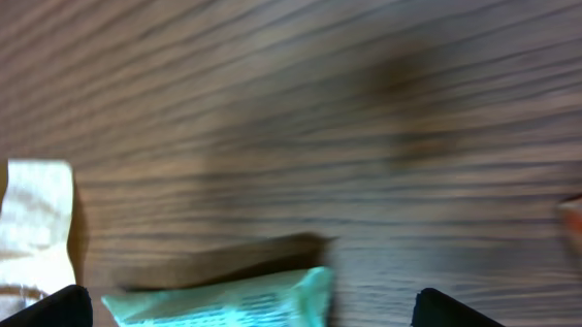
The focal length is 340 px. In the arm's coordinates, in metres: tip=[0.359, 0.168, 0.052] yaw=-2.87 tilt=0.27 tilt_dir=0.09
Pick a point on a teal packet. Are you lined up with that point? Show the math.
Teal packet: pixel (250, 322)
Going straight down, the gripper lands at: (290, 212)
Offset right in the picture ≈ -0.012 m
Offset up in the picture ≈ -0.042 m
Picture right, in the arm's axes = (cos(yaw), sin(yaw)) = (cos(-2.87), sin(-2.87)) = (-0.963, -0.268)
Picture up, in the arm's axes = (-sin(yaw), cos(yaw)) = (0.268, -0.963)
Move = offset right * picture right + offset up * picture up = -0.012 * (-0.963, -0.268) + (-0.042) * (0.268, -0.963) = (0.000, 0.044) m
Target = tip + move = (0.359, 0.168) + (0.000, 0.044) = (0.359, 0.212) m
Length of the move = sqrt(0.000^2 + 0.044^2) = 0.044 m
Lined up (within 0.02 m)? 0.044 >= 0.02, so no
